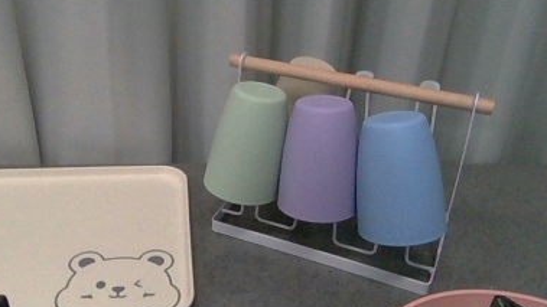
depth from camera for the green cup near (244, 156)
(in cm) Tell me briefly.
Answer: Roughly 56.6 cm.
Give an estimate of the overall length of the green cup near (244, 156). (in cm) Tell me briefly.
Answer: About 12.2 cm, I think.
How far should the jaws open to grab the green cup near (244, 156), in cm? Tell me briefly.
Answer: Looks like 7.0 cm.
